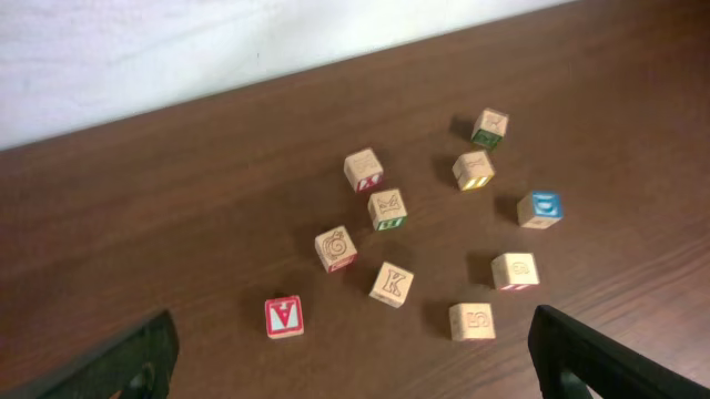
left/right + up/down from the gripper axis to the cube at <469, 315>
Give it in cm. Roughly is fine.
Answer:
right: 10 cm, then down: 16 cm
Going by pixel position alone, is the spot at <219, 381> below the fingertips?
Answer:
yes
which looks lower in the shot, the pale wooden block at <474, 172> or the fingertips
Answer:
the fingertips
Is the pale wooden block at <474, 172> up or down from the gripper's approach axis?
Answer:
down
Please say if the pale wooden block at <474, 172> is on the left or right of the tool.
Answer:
right
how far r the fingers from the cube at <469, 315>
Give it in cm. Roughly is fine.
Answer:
26 cm
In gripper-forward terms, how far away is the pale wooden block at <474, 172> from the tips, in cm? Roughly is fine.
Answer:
30 cm
